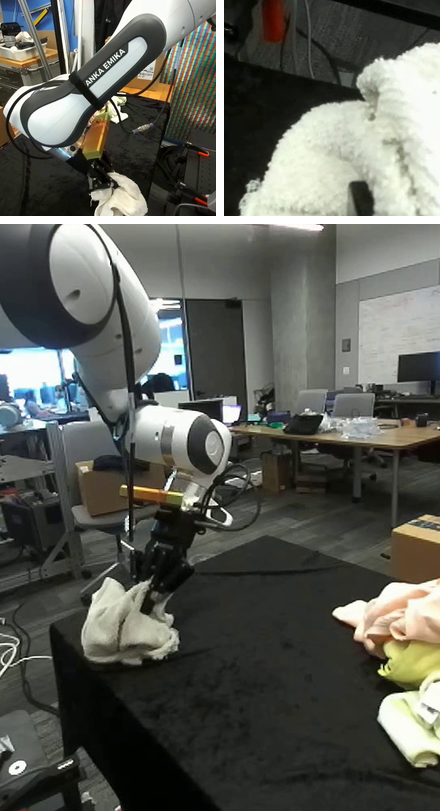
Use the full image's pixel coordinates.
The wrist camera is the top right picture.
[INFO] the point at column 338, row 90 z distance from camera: 0.28 m
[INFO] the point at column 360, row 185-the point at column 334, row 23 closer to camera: the point at column 360, row 185
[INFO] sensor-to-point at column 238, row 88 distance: 0.28 m
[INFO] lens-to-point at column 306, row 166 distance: 0.16 m
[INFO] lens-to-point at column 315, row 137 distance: 0.17 m
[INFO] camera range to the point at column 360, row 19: 1.52 m
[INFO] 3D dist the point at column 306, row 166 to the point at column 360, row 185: 0.02 m
